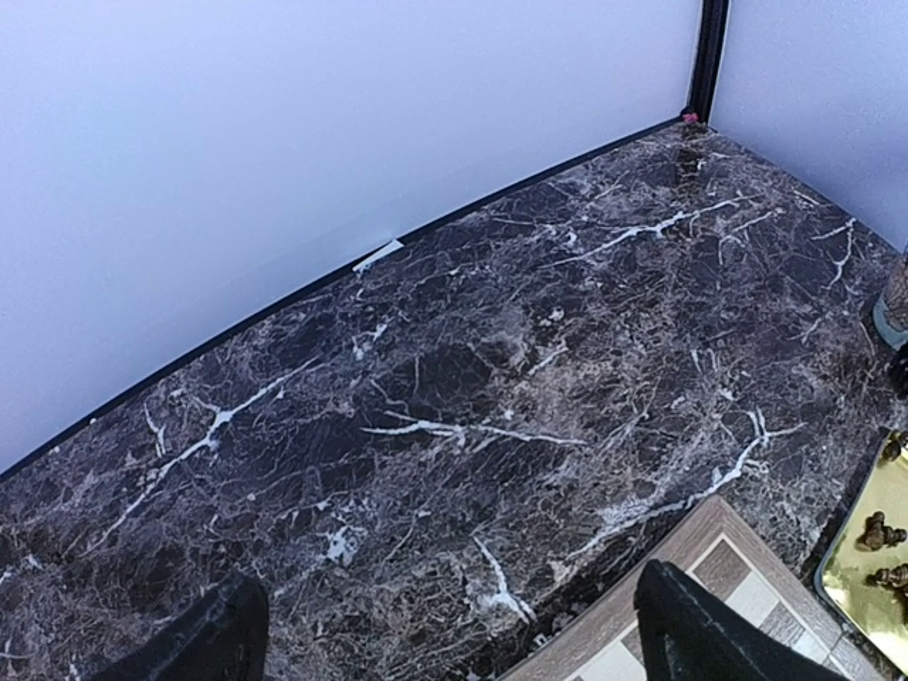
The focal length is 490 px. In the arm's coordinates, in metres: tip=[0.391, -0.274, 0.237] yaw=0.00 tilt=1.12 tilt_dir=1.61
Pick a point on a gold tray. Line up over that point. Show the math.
Gold tray: pixel (837, 573)
Spot straight below the gripper: (484, 655)
Gap right in the image ≈ 0.262 m
Gap up in the image ≈ 0.008 m
Image right, in the arm's axes = (cos(yaw), sin(yaw)) = (cos(0.00), sin(0.00)) = (1.000, 0.000)
Image up, in the arm's axes = (-sin(yaw), cos(yaw)) = (0.000, 1.000)
Move = gap right × image right + gap up × image up = 0.262 × (1.000, 0.000) + 0.008 × (0.000, 1.000) = (0.262, 0.008) m
New position = tip + move = (0.391, -0.274) + (0.262, 0.008) = (0.653, -0.266) m
Length of the move = √(0.262² + 0.008²) = 0.262 m
Lined up to begin with (within 0.02 m)? 0.262 ≥ 0.02, so no
